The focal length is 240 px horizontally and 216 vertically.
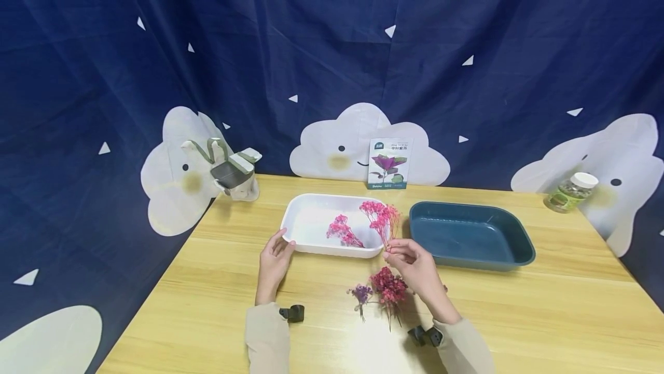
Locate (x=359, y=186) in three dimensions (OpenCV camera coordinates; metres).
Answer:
(0.075, -0.002, 0.734)

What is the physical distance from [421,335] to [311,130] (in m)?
0.55

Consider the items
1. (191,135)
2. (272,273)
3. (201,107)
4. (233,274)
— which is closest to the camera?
(272,273)

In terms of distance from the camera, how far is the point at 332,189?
28.49 inches

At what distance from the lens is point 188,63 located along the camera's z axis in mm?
591

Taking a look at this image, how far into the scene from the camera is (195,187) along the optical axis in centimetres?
63.0

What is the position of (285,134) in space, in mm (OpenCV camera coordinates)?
(-138, -161, 675)

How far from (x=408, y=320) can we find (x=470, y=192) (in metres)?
0.44

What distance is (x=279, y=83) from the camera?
22.93 inches

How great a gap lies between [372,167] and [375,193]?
8.7 cm

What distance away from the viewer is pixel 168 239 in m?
0.56

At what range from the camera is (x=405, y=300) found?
466mm

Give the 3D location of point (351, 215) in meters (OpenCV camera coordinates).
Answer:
(0.043, 0.084, 0.639)

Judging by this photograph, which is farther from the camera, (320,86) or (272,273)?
(320,86)

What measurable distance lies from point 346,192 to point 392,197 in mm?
132

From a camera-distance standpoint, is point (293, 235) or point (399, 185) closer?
point (293, 235)

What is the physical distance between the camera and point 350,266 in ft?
1.80

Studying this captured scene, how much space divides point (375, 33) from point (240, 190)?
50.5 cm

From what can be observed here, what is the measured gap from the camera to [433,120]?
60.0 cm

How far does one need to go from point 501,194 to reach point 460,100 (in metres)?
0.34

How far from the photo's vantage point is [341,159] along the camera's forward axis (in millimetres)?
698

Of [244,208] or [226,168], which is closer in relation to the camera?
[226,168]

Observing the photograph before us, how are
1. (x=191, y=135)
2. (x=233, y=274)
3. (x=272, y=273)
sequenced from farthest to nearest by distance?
(x=191, y=135) > (x=233, y=274) > (x=272, y=273)
